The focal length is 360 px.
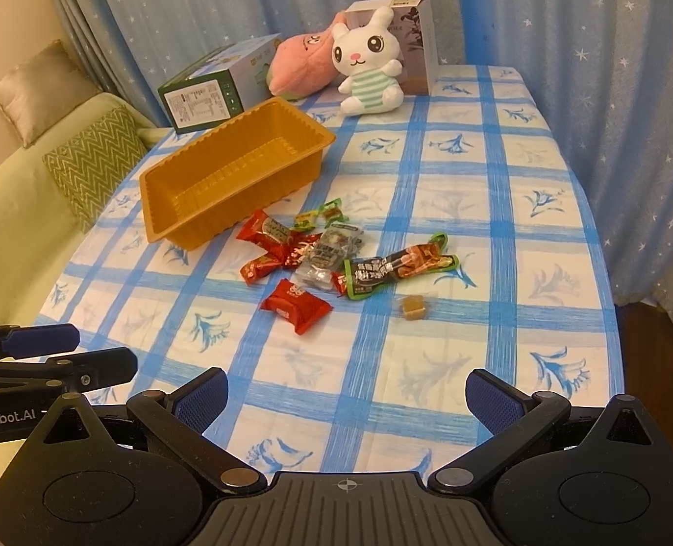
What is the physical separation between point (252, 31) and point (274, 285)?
87.3cm

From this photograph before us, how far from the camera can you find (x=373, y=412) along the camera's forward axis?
0.289 m

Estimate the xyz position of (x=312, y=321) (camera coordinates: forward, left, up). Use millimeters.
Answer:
(350, 23, -47)

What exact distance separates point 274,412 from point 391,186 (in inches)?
12.24

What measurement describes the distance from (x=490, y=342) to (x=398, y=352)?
0.277 ft

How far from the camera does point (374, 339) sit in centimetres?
33.3

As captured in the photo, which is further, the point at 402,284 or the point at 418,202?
the point at 418,202

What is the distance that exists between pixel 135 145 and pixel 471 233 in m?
1.390

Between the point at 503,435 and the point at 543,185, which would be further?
the point at 543,185

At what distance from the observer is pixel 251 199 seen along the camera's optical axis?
0.466 m

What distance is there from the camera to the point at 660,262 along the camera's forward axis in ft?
2.595

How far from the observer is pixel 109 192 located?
1206 millimetres

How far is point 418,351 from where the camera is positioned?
31.4 cm

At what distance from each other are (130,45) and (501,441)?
1.685 metres

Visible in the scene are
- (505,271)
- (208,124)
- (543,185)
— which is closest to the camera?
(505,271)

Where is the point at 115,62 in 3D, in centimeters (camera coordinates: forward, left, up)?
(118.4, 96.3, 91.8)

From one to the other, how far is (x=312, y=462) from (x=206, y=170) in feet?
1.614

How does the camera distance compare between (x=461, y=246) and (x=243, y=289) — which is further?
(x=243, y=289)

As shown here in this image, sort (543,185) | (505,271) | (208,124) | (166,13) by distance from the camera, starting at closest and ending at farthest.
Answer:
(505,271) < (543,185) < (208,124) < (166,13)

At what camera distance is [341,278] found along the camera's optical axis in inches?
14.26

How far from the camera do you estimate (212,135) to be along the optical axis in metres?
0.553

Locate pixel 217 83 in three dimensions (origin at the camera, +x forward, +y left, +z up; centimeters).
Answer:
(63.6, 23.8, 37.8)

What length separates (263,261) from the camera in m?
0.404
